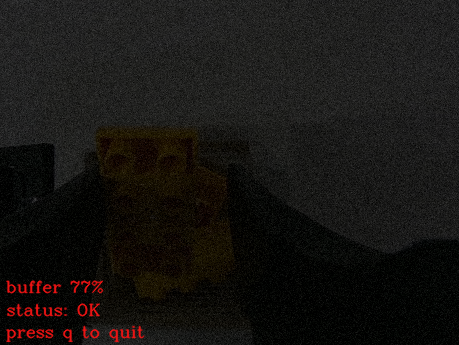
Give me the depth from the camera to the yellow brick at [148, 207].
approx. 0.139 meters
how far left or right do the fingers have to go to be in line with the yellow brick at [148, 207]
left: 0.006 meters
